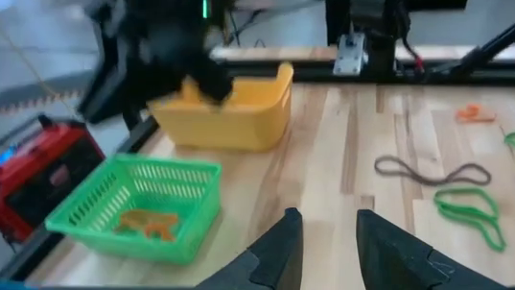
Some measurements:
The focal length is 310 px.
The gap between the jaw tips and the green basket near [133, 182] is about 367 mm.
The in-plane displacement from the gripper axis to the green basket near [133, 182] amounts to 228 mm left and 99 mm down.
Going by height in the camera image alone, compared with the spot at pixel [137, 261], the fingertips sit higher.
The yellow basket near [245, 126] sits 414 mm from the camera.
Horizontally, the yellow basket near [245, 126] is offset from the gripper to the left.
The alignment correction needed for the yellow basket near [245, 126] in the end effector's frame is 87 mm left and 34 mm down.
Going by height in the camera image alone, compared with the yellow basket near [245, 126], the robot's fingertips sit lower.
